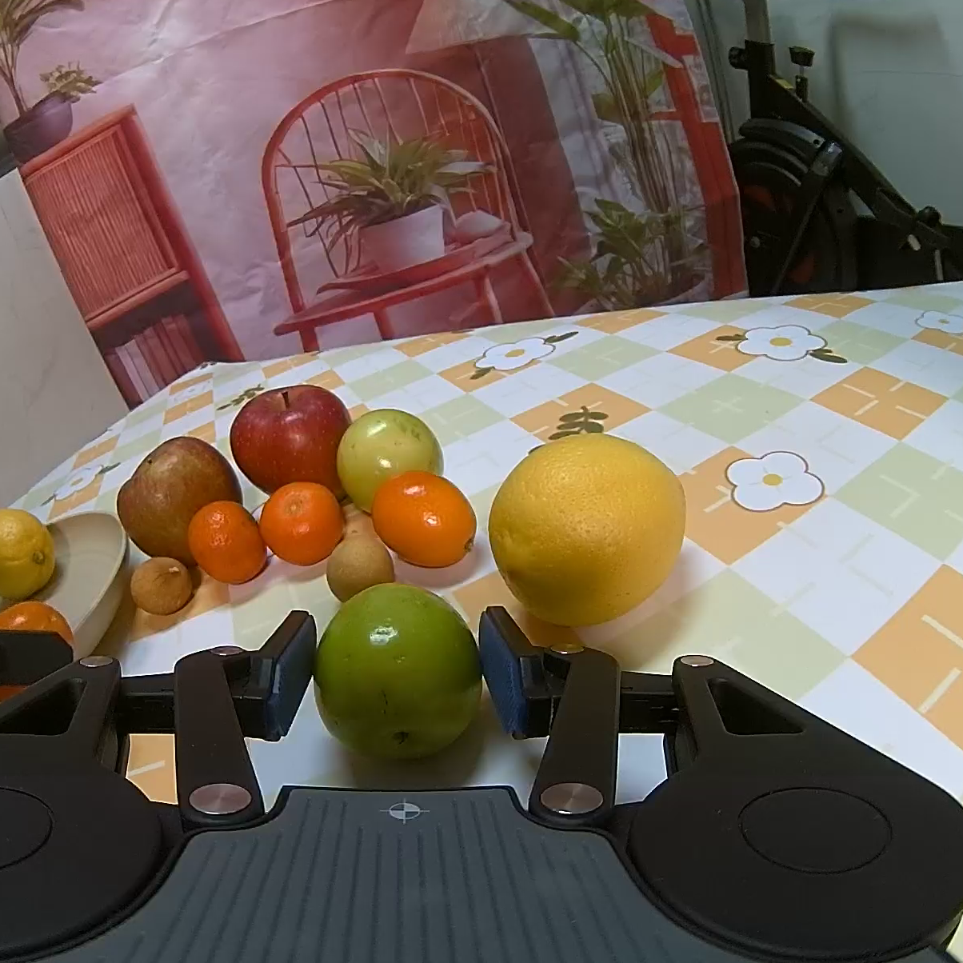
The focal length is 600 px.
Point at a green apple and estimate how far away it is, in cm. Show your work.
Location: (386, 442)
Opposite edges: (339, 478), (429, 429)
Span in the image = √((429 - 339)² + (478 - 429)²) = 102 px
Real span ≈ 4.8 cm
Depth = focal length · real span / span in the image = 600 · 4.8 / 102 = 28.2 cm
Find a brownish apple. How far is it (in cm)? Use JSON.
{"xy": [182, 475], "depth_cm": 28.8}
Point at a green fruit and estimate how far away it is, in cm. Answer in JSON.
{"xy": [395, 666], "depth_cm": 13.3}
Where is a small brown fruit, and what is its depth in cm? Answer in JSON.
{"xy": [160, 583], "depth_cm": 26.8}
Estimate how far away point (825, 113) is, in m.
0.956
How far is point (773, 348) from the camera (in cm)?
30.2
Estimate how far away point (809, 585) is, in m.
0.163
